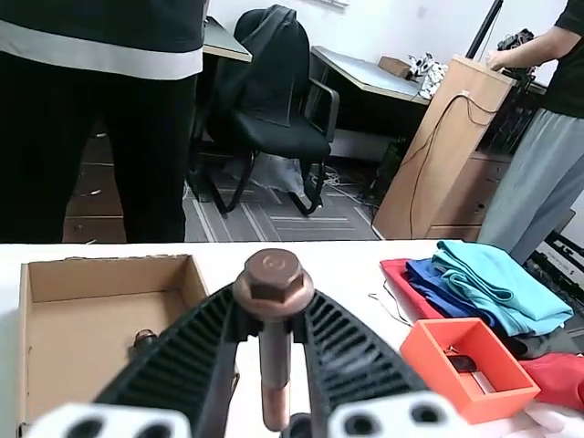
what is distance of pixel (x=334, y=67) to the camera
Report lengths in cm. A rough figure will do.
Looks like 194 cm.
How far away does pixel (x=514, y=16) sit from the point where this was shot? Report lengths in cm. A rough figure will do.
Its depth is about 231 cm.
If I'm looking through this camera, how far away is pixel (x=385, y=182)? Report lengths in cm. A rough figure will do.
It's about 219 cm away.
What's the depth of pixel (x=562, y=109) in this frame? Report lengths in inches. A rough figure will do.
Close to 52 in.
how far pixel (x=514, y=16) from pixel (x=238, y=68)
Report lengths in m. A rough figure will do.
1.68 m or so.
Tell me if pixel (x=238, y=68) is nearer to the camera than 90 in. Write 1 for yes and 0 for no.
1
